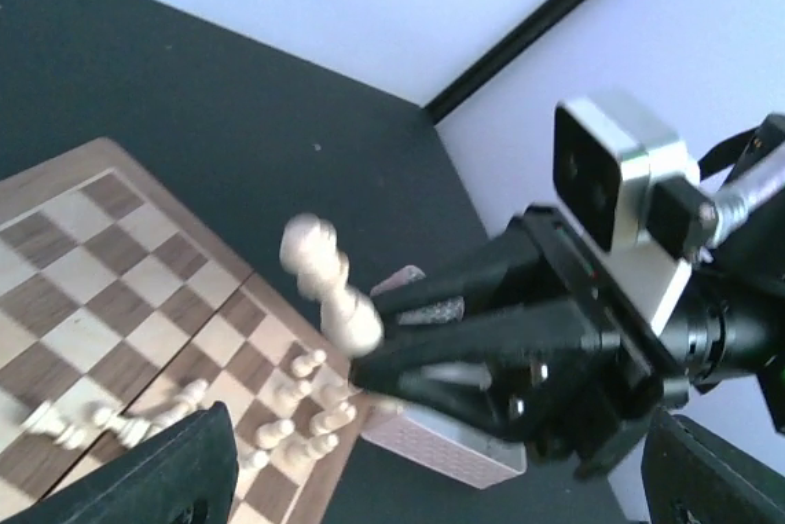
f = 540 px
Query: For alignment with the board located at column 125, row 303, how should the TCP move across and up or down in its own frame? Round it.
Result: left: 20cm, down: 10cm
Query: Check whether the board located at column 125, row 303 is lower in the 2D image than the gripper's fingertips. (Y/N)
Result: N
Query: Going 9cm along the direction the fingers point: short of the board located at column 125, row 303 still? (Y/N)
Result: Y
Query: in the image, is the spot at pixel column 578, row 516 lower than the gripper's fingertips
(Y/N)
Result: Y
